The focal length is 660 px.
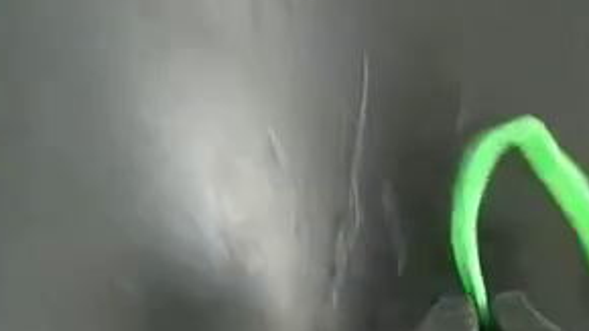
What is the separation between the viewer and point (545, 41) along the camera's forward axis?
0.12 meters

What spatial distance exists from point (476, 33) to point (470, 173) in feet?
0.09

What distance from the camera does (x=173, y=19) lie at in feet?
0.44

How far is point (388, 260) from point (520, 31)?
0.05 meters

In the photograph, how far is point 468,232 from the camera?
0.12 m

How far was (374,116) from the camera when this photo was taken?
0.422ft

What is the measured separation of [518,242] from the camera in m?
0.12

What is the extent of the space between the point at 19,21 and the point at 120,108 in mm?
25

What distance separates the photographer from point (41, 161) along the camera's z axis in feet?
0.45

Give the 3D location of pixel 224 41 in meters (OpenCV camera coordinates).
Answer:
(-0.012, -0.023, 0.133)

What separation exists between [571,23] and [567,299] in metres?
0.05

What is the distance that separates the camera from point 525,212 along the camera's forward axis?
0.12m

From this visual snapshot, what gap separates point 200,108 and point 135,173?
1.7cm

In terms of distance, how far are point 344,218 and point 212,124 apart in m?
0.03

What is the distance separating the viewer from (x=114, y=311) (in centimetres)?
13.3

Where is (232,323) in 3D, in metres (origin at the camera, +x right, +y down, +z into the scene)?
(-0.011, 0.031, 0.130)

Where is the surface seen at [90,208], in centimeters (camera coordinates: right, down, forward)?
(-3.8, 0.8, 13.5)

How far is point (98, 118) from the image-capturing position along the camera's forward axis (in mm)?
135
